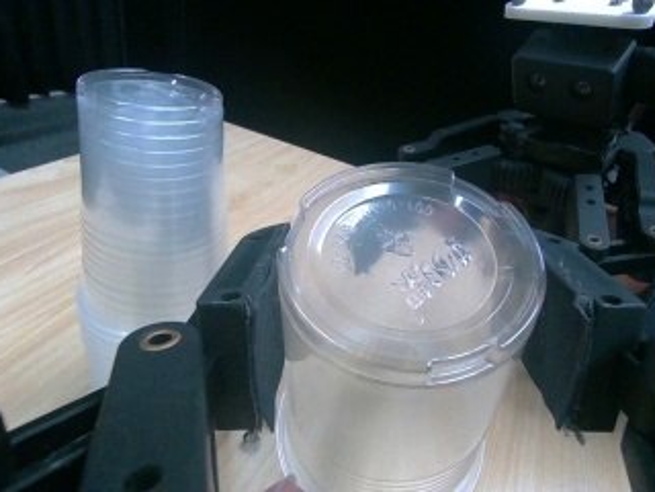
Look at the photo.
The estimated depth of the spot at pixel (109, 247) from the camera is 17.6 centimetres.
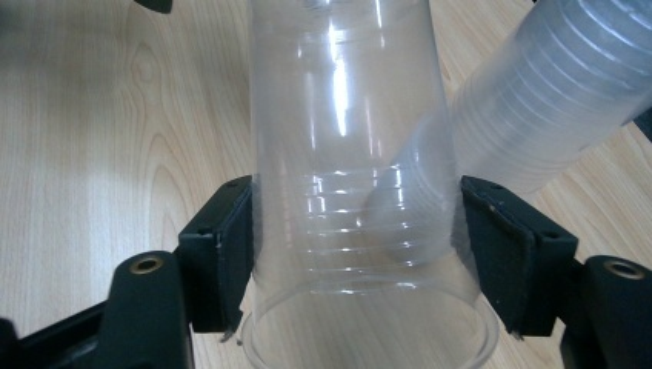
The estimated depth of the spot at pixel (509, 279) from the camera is 7.4 centimetres.
